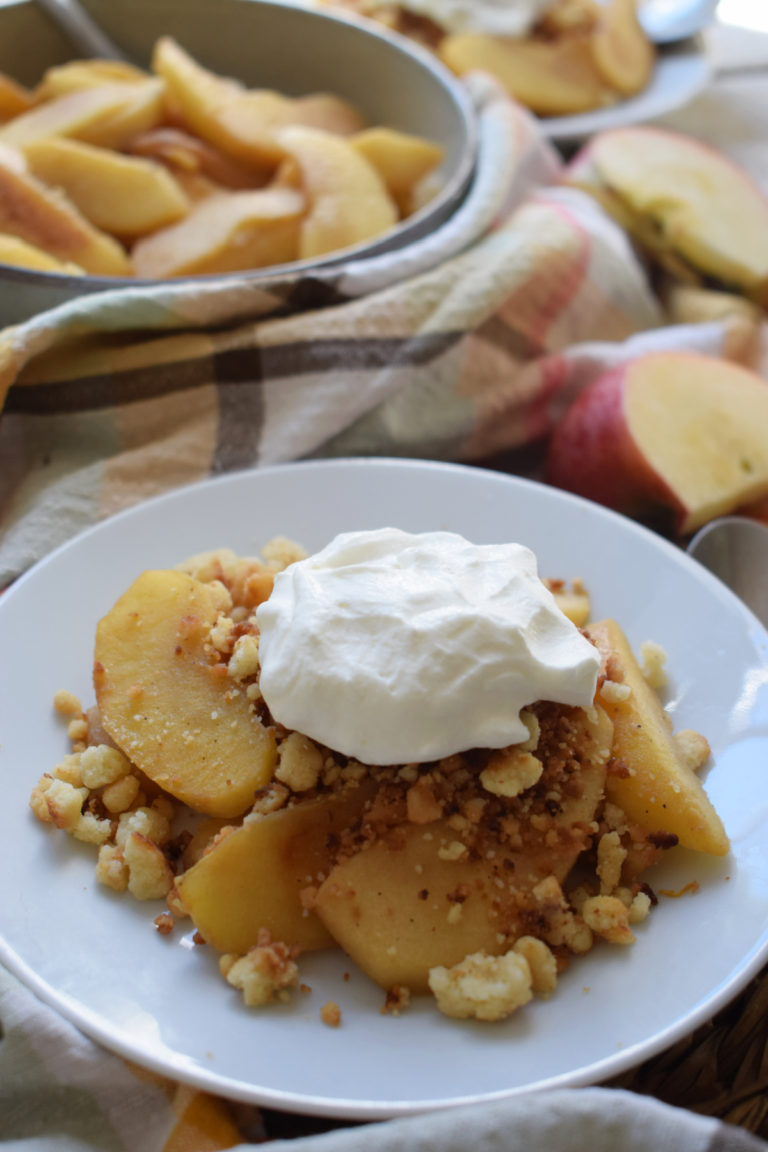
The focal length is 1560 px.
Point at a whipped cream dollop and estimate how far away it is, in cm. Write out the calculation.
Pixel: (416, 645)
Edge pixels: (259, 645), (595, 650)
Size in pixels = sqrt((595 - 259)^2 + (650 - 645)^2) = 336 px
Physical size ≈ 7.6 cm
Depth = focal length * physical size / size in pixels = 1560 * 7.6 / 336 = 35.3 cm
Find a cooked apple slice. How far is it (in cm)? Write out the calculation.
Pixel: (446, 878)
Edge pixels: (342, 947), (602, 795)
Size in pixels = sqrt((602 - 342)^2 + (947 - 795)^2) = 301 px
Physical size ≈ 6.6 cm
Depth = focal length * physical size / size in pixels = 1560 * 6.6 / 301 = 34.2 cm
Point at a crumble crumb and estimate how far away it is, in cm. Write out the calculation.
Pixel: (483, 986)
Edge pixels: (433, 992), (531, 980)
Size in pixels = sqrt((531 - 433)^2 + (992 - 980)^2) = 99 px
Physical size ≈ 2.1 cm
Depth = focal length * physical size / size in pixels = 1560 * 2.1 / 99 = 33.1 cm
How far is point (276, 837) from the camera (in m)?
0.35
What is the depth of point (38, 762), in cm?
37.6
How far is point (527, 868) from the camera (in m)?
0.34
